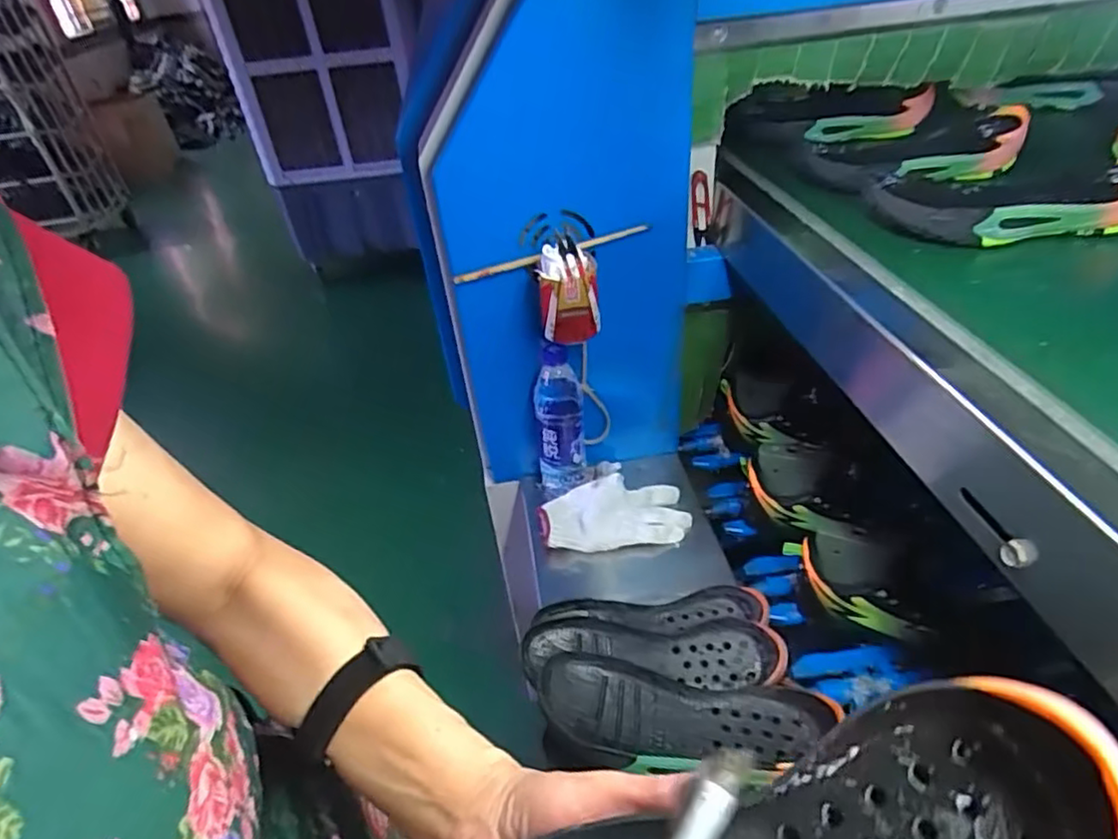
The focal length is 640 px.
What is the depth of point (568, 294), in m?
0.695
